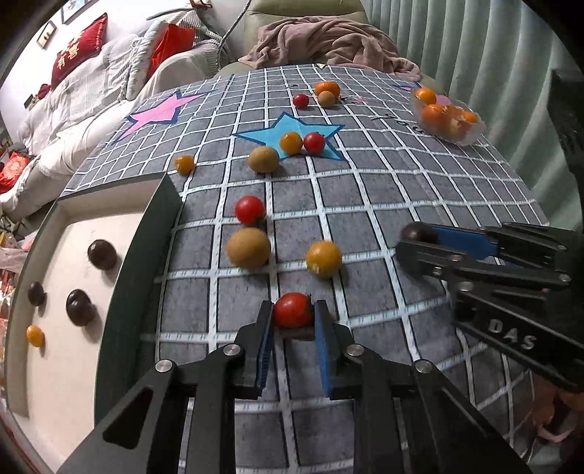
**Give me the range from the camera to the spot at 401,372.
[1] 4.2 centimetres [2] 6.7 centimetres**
2

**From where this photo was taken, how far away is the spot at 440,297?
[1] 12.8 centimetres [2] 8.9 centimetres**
1

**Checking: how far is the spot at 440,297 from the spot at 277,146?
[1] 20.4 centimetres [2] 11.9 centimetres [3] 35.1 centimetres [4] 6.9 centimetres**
1

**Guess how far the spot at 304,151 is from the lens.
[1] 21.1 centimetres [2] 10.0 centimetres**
1

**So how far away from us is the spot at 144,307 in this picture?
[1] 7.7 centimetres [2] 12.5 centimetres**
2

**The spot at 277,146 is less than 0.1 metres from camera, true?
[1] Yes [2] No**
2

